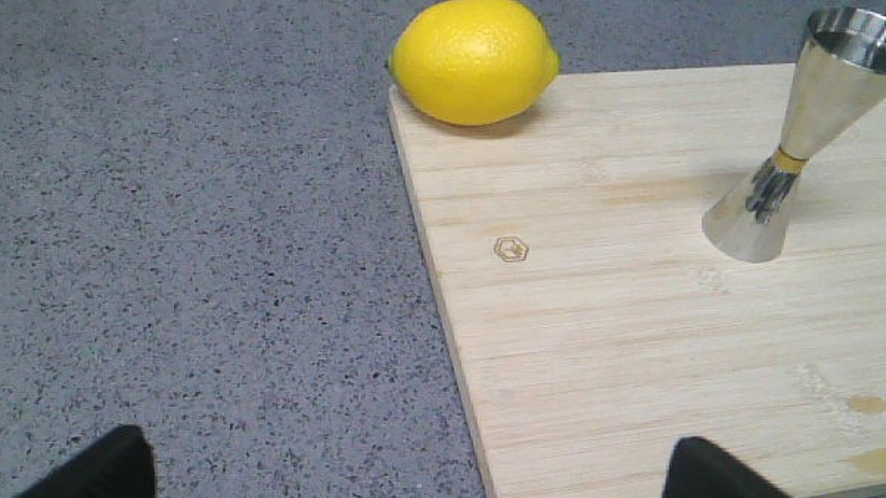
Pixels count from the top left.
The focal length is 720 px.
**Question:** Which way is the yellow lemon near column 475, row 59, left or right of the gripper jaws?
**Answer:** right

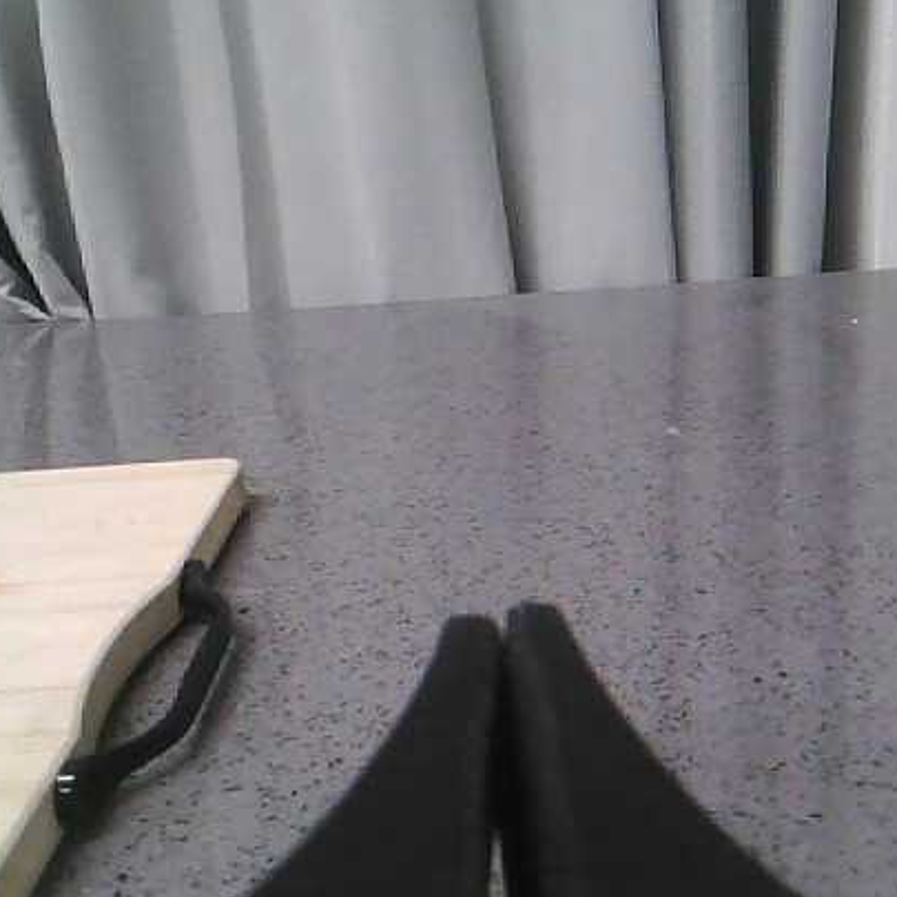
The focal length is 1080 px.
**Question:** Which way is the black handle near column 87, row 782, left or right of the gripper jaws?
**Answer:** left

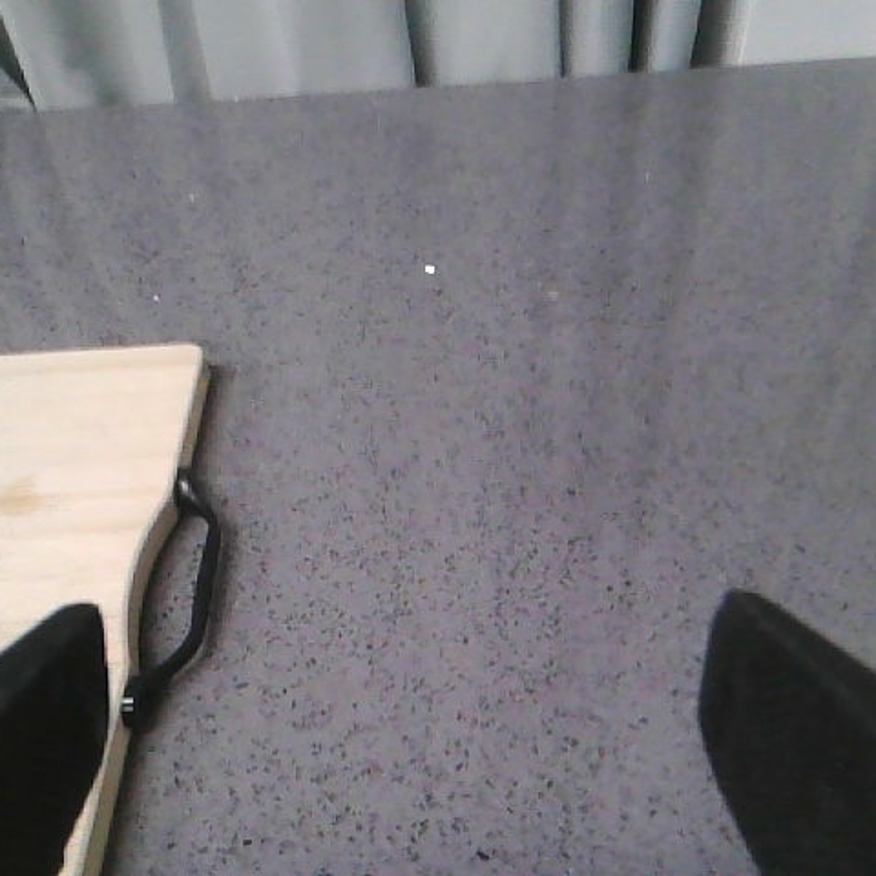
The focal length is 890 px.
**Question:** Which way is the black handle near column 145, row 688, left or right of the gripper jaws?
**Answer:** left

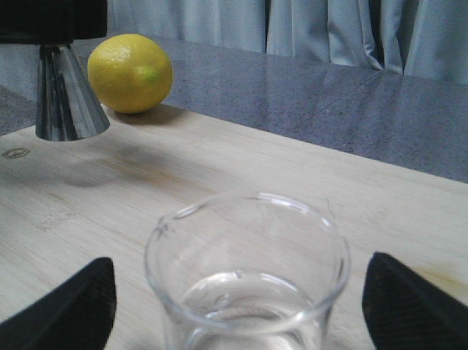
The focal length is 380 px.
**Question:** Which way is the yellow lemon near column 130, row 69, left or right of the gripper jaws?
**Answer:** left

